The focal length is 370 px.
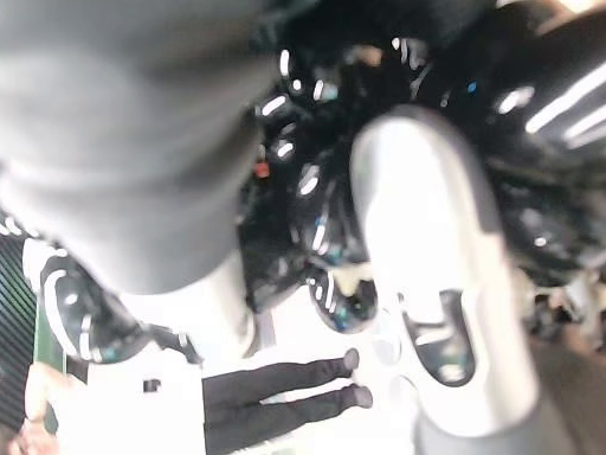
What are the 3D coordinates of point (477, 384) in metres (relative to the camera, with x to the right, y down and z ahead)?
(0.032, 0.029, 0.068)

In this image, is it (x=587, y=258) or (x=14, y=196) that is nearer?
(x=14, y=196)

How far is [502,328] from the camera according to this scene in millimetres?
67

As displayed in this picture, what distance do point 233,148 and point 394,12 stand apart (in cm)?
3.9

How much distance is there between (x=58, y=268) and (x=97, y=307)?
0.012m

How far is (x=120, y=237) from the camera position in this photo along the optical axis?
0.060 meters

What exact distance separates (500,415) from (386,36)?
0.243 feet

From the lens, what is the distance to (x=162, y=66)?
43 mm

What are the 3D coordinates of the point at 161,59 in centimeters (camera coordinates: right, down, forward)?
(-1.6, -1.9, 4.3)

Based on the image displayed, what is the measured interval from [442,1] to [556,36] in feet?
0.064

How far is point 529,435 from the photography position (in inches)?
2.75

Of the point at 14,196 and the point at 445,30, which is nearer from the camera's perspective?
the point at 14,196

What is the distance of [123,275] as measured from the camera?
6.6 cm

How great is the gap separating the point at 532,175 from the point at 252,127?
2.01 inches

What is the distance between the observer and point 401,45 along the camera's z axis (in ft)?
0.248

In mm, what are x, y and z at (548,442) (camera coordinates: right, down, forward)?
(47, 41, 70)

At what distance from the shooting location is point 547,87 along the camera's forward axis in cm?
6.3

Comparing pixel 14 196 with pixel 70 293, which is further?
pixel 70 293

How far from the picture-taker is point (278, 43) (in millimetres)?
71

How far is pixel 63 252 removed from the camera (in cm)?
8.4
